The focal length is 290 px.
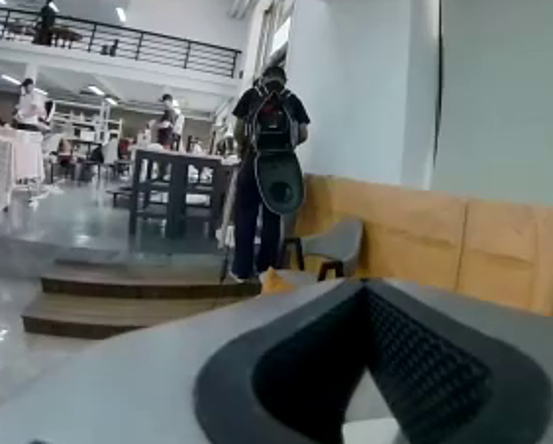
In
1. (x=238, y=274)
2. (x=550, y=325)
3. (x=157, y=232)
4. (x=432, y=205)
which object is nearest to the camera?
(x=550, y=325)

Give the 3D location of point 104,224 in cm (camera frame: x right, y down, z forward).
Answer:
(-164.9, 9.3, 289.1)

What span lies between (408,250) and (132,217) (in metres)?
2.349

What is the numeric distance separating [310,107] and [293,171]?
2.857ft

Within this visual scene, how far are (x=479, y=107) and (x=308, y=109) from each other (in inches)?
65.48

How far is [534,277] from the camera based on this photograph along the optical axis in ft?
2.548

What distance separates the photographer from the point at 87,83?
16.302 feet

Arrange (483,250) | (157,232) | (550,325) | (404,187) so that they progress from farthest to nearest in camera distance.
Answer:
(157,232), (404,187), (483,250), (550,325)

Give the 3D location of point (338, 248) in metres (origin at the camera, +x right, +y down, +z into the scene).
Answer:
(0.356, 0.164, 1.770)

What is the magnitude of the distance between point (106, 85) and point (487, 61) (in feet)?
19.931

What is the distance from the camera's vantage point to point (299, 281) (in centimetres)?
167.9

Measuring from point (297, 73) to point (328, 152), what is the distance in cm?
126.0

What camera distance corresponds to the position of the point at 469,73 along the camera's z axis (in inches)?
44.99

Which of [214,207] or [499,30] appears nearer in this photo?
[499,30]

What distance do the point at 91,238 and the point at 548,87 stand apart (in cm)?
320.2

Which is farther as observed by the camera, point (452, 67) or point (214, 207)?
point (214, 207)

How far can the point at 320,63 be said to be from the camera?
2334 millimetres

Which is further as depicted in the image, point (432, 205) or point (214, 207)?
point (214, 207)

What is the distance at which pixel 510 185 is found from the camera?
3.377 feet

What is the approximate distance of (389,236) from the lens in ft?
4.864

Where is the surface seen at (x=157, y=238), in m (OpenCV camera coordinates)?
(-1.051, 0.173, 2.754)

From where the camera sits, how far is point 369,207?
5.355ft

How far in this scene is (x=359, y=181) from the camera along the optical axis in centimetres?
172.5
